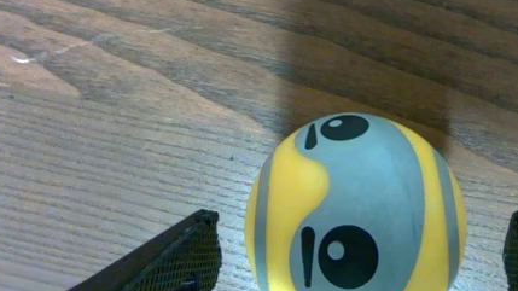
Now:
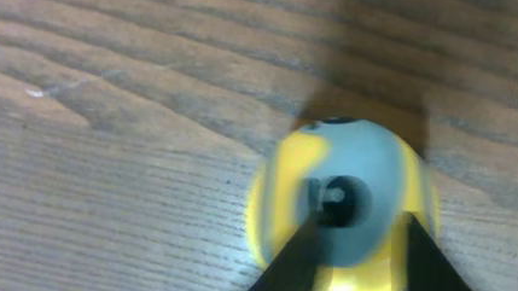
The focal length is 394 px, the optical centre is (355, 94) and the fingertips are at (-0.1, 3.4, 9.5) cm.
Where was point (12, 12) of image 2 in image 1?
out of view
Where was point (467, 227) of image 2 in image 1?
[497, 211]
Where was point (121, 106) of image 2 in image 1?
[114, 75]
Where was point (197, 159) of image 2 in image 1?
[197, 133]
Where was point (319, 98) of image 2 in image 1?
[330, 65]
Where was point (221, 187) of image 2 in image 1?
[224, 164]
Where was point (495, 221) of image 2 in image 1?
out of view
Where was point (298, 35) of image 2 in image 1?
out of view
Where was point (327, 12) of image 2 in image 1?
out of view
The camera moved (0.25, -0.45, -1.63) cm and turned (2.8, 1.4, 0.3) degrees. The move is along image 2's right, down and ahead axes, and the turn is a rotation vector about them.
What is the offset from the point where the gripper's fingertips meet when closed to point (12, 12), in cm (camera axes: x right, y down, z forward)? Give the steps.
In image 1: out of view, so can't triangulate
Depth by eye ~ 15.6 cm
Right of the camera ~ -13.8 cm
Down from the camera ~ -3.3 cm
Offset = (right, down, depth) - fingertips = (-13.8, -3.3, 15.6) - (-0.1, 3.4, 9.5) = (-13.7, -6.7, 6.1) cm
Would the fingertips close on that exact spot? no
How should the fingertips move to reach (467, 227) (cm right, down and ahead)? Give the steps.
In image 1: (497, 211)
Lens distortion: small
Corrected for the turn = (497, 211) rotated by (-2.8, -1.4, -0.3) degrees = (489, 230)
Shift in x = 489 - 467 = 22 px
Pixels from centre = 489 - 355 = 134 px
Depth = (focal length * move right - pixels from centre * move ahead) / shift = (394 * 0.25 - 134 * (-1.63)) / 22 = (98.5 - (-218.42)) / 22 = 316.92 / 22 = 14.4 cm
Right of the camera = (x - centre x) * depth / focal length = (467 - 355) * 14.4 / 394 = 4.1 cm
Down from the camera = (y - centre y) * depth / focal length = (227 - 94) * 14.4 / 394 = 4.9 cm
Offset = (right, down, depth) - fingertips = (4.1, 4.9, 14.4) - (-0.1, 3.4, 9.5) = (4.2, 1.5, 4.9) cm
Would the fingertips close on that exact spot? no
